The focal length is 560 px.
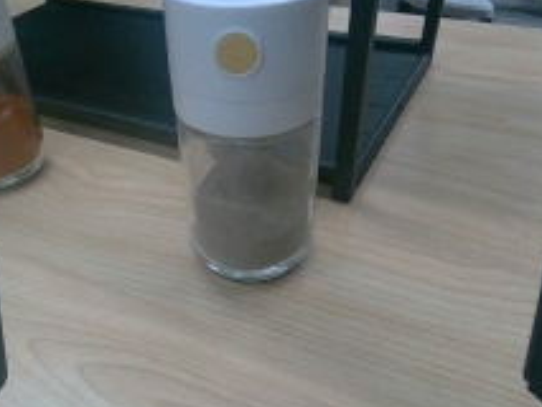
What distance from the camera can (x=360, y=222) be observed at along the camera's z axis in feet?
0.977

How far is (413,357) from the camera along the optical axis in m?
0.226

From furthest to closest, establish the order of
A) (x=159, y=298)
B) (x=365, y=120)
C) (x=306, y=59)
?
(x=365, y=120) → (x=159, y=298) → (x=306, y=59)

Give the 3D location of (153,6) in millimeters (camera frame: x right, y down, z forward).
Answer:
(-132, -220, 623)

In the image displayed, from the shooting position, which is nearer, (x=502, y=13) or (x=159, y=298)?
(x=159, y=298)

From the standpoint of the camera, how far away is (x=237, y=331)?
236mm

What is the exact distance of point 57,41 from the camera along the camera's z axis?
0.503 m

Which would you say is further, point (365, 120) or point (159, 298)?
point (365, 120)

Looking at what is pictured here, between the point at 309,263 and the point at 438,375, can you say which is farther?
the point at 309,263

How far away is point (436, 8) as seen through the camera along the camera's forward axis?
424 mm

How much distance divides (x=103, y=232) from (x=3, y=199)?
0.076 meters

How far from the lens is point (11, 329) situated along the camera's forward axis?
236 mm

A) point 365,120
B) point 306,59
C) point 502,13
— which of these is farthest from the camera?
point 502,13

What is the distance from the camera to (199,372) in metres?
0.218

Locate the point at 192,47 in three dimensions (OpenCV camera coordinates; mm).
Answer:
(-27, -53, 191)

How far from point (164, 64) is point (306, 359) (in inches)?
12.05

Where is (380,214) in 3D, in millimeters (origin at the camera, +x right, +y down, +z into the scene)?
(57, 7, 303)

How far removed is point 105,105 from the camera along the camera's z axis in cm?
39.2

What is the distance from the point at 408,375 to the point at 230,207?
0.097 metres

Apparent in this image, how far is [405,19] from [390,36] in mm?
83

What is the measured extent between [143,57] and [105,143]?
12.8 cm

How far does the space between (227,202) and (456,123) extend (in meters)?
0.216

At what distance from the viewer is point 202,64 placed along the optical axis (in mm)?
192
